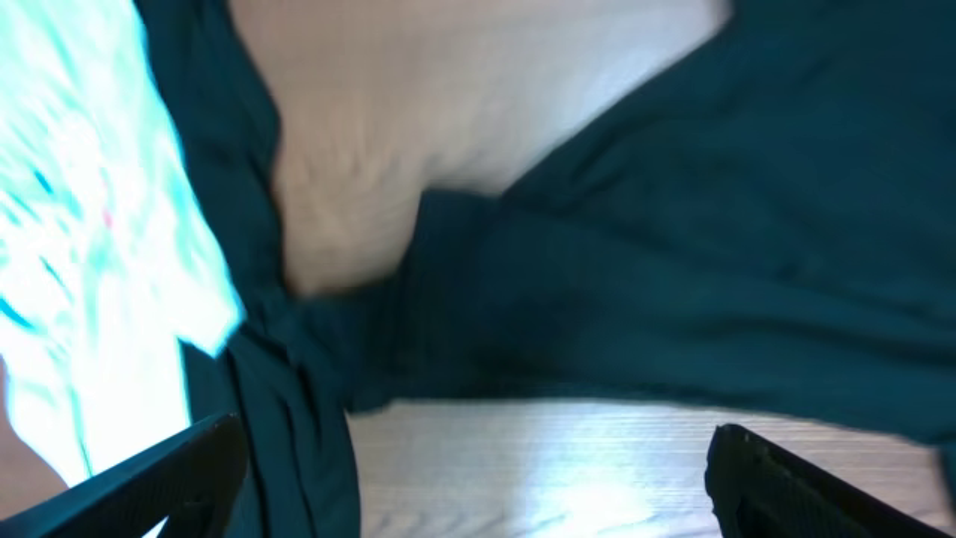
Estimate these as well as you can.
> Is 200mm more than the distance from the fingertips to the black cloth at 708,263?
nope
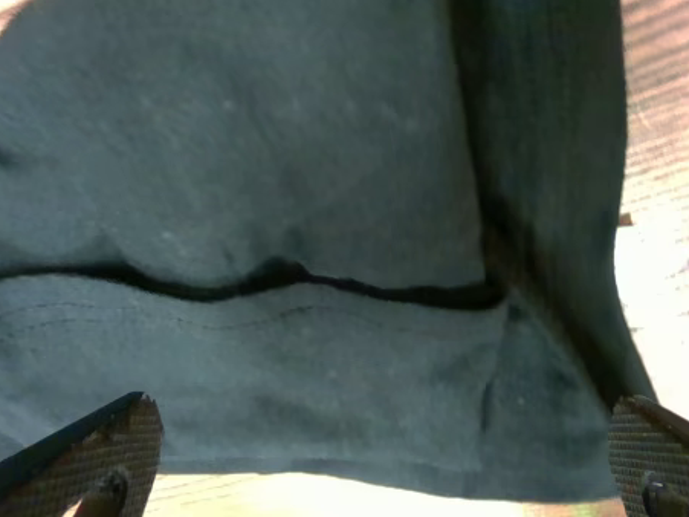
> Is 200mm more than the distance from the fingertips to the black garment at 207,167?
yep
